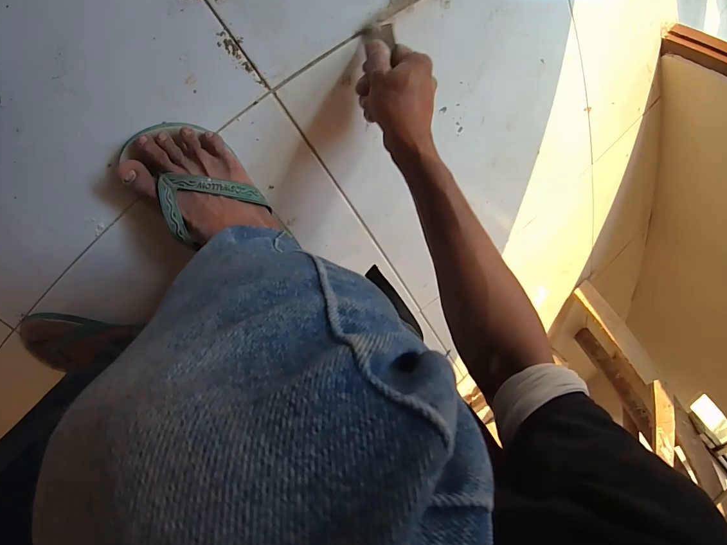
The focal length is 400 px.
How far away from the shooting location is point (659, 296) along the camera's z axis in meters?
1.567

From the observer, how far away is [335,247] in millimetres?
565

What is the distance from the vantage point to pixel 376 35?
38.5 cm

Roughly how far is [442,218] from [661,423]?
37.32 inches

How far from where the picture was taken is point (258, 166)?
44.6cm

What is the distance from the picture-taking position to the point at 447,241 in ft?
1.185

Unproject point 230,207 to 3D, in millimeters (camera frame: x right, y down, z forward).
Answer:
(-141, -68, 398)

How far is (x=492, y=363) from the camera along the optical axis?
0.352 meters

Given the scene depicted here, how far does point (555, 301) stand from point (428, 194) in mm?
872

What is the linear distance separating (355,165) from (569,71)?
1.436ft

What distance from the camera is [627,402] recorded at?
111.3 centimetres

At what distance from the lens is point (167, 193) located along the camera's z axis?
14.25 inches

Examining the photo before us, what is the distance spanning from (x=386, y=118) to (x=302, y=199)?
18.3cm

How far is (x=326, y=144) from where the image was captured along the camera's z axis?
0.466m

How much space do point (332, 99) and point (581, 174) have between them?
2.006 feet

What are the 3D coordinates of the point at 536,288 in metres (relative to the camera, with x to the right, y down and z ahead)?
(0.448, 0.048, 0.957)

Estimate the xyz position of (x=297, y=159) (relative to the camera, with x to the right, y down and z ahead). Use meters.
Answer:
(-0.080, -0.136, 0.461)
